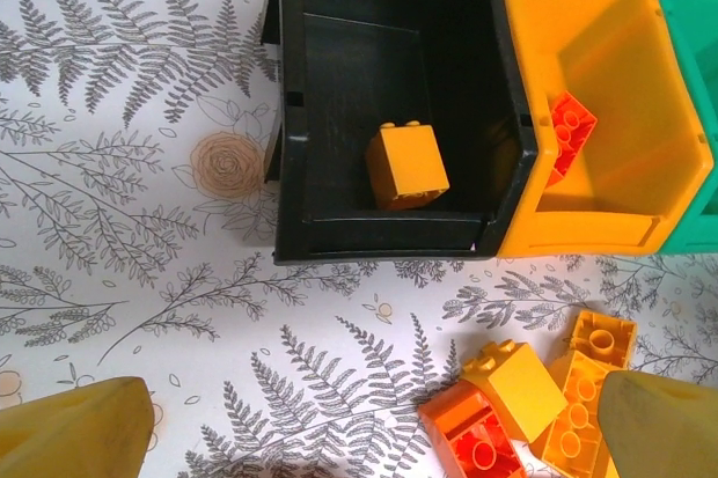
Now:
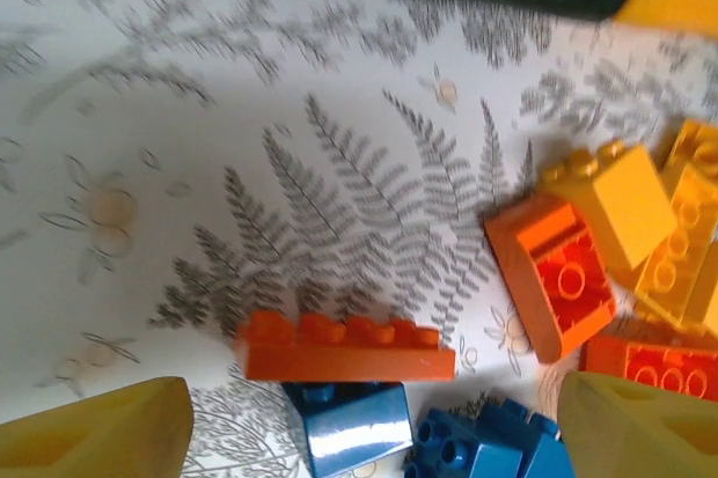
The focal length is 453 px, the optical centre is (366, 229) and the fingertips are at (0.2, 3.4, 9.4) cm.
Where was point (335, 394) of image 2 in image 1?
out of view
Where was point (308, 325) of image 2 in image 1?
out of view
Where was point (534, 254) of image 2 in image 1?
[449, 434]
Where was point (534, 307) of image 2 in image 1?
[457, 477]
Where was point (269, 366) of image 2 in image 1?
out of view
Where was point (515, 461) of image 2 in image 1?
out of view
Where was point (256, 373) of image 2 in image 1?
out of view
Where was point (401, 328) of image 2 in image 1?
out of view
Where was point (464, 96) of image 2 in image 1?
[398, 312]
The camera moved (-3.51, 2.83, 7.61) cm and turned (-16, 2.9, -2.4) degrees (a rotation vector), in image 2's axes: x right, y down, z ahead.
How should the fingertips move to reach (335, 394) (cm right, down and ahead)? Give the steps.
In image 1: out of view, so can't triangulate
Depth by eye ~ 13.1 cm
Right of the camera = (x - centre x) * depth / focal length = (335 - 366) * 13.1 / 453 = -0.9 cm
Down from the camera = (y - centre y) * depth / focal length = (394 - 229) * 13.1 / 453 = 4.8 cm
From the fingertips = (right, down, depth) - fingertips = (-0.9, 4.8, 13.1) - (0.2, 3.4, 9.4) = (-1.1, 1.4, 3.7) cm
Between the fingers? no
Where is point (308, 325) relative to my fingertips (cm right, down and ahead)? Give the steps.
In image 1: out of view, so can't triangulate
Depth by eye ~ 13.5 cm
Right of the camera = (x - centre x) * depth / focal length = (308 - 366) * 13.5 / 453 = -1.7 cm
Down from the camera = (y - centre y) * depth / focal length = (325 - 229) * 13.5 / 453 = 2.9 cm
From the fingertips = (right, down, depth) - fingertips = (-1.7, 2.9, 13.5) - (0.2, 3.4, 9.4) = (-1.9, -0.5, 4.1) cm
Between the fingers? no
